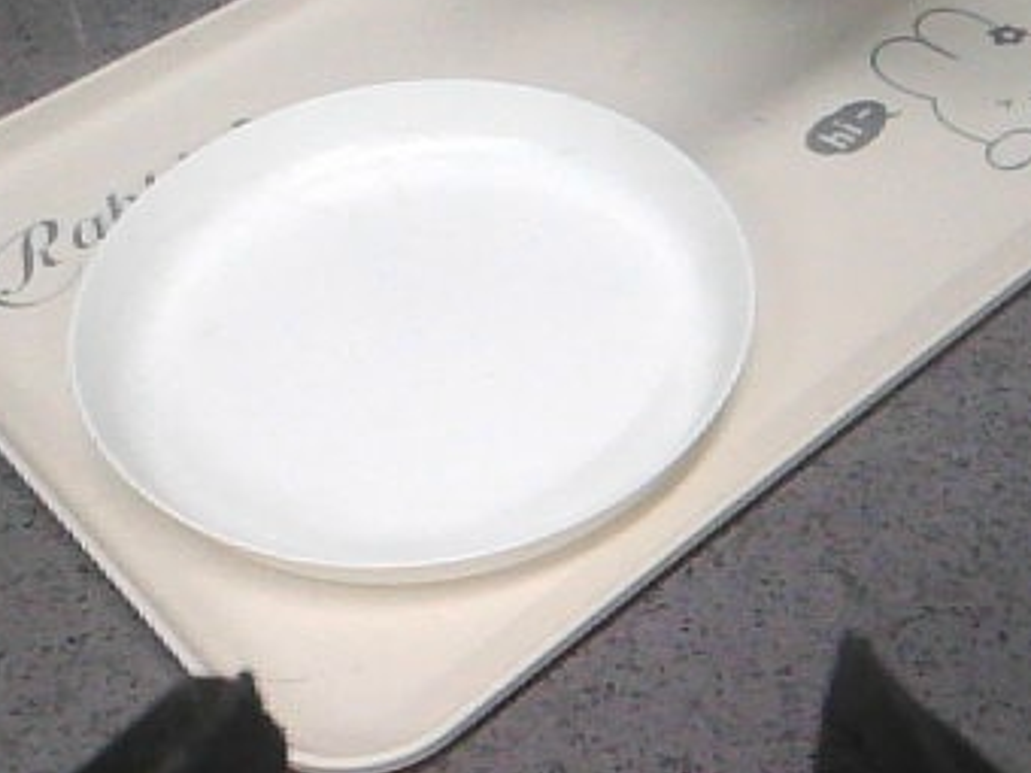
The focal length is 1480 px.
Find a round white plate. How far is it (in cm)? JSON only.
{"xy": [410, 325], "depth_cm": 41.5}
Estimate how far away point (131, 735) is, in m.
0.10
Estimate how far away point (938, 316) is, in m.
0.41
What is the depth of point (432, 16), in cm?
51.6
